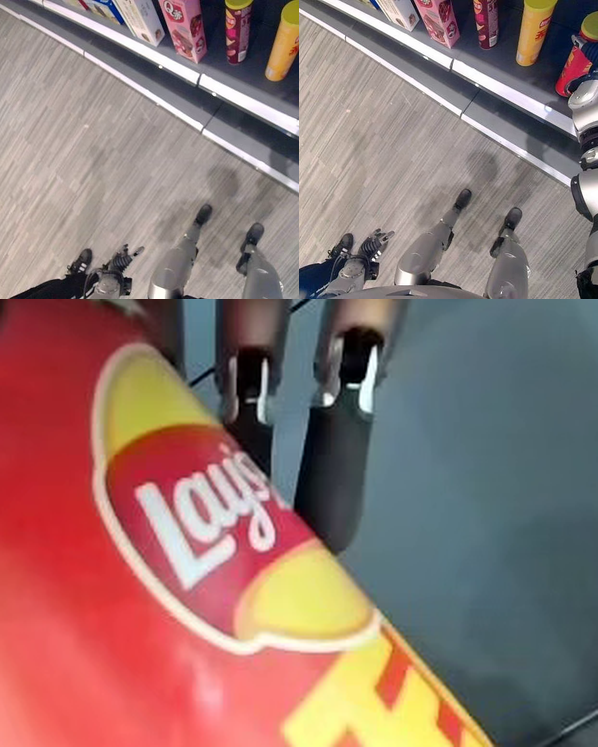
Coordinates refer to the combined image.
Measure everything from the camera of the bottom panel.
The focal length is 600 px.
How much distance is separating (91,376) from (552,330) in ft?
0.875

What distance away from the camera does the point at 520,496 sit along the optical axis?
0.305 metres

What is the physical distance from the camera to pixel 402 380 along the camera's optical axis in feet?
0.959

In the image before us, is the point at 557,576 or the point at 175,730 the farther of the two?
the point at 557,576

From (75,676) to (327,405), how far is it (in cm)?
8.3

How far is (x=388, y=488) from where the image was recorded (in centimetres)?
29.8

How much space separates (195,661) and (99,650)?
12mm

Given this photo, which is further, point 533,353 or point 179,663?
point 533,353

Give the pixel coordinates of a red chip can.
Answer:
[183, 697]

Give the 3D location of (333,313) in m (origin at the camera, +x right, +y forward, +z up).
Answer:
(0.007, 0.124, 0.042)

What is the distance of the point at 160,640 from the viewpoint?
0.238 feet

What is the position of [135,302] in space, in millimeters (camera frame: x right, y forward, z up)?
(-28, 100, 38)

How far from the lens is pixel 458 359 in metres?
0.294

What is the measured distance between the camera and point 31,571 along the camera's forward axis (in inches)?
2.71

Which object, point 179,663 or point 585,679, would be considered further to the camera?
point 585,679

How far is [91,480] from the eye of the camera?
0.074 meters

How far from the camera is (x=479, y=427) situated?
299 millimetres
